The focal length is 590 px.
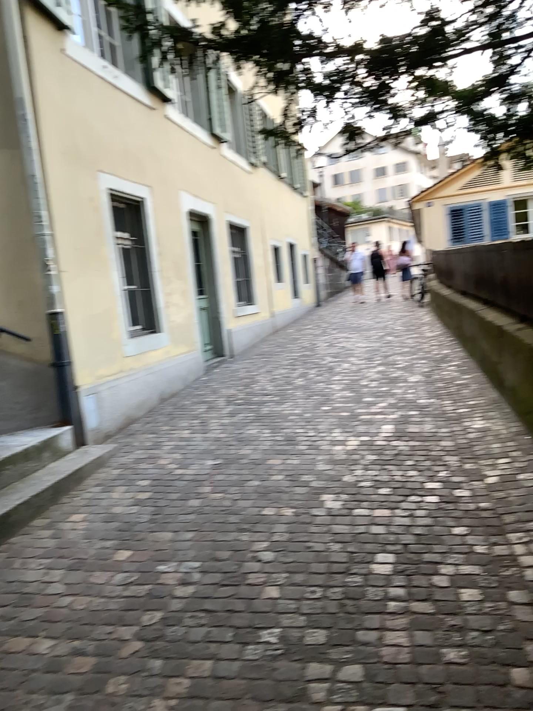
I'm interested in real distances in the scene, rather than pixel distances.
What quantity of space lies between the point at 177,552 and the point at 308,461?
1.41 metres

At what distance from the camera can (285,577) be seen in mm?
2736

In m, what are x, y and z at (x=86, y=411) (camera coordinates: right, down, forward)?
(-1.49, 0.47, 4.86)

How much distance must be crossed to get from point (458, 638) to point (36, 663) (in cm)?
161

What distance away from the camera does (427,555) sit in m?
2.83

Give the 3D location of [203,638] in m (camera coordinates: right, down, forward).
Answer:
(-0.26, 1.13, 2.34)

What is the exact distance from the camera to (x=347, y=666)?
2125 mm

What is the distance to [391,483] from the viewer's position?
3.70 metres

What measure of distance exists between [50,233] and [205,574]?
3.02 meters

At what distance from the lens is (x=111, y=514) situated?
3.56m

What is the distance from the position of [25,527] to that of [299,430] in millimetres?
2277

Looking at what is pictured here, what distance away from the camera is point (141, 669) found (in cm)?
219

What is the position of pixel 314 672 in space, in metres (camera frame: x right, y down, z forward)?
(0.16, 1.13, 2.11)

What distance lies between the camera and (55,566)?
300 cm

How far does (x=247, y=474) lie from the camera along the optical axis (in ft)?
13.2

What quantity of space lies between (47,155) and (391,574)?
13.2ft

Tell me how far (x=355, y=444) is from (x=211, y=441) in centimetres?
117

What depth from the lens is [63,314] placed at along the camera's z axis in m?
4.71
